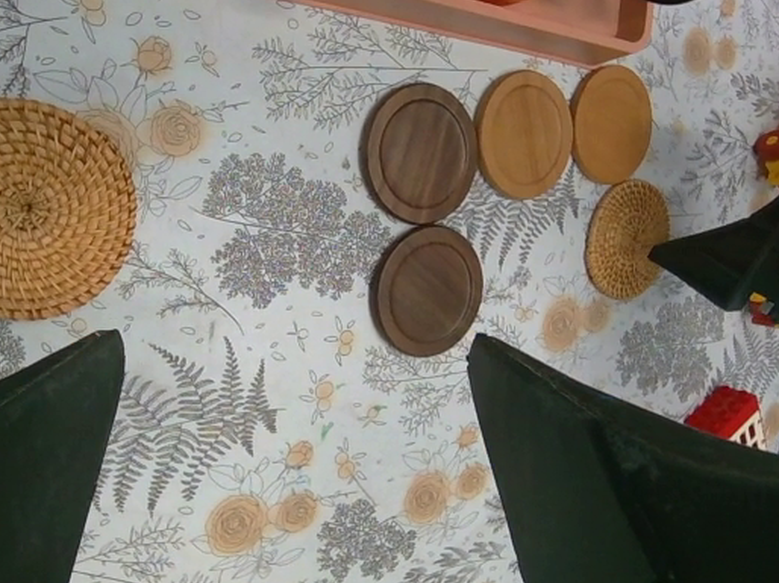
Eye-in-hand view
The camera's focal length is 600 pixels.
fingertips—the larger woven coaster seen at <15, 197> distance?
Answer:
The gap is 200 millimeters.
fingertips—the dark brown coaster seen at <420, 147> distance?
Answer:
The gap is 264 millimeters.
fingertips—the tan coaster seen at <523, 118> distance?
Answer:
The gap is 336 millimeters.
